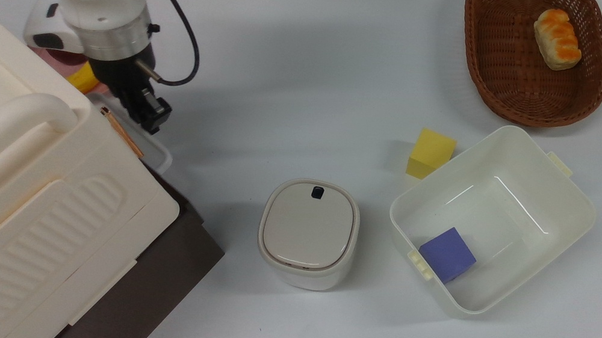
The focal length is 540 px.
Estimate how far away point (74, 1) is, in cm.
52.9
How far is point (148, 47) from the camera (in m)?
0.636
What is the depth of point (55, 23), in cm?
57.4
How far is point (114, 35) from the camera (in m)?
0.571
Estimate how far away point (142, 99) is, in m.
0.672
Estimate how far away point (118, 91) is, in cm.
70.4
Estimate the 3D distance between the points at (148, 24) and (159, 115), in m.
0.121
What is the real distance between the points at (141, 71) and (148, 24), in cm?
6.5
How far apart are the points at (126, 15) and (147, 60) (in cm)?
8.6
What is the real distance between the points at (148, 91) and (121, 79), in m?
0.044
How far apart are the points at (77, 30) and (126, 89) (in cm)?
12.3
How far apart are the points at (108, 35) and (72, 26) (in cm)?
3.6
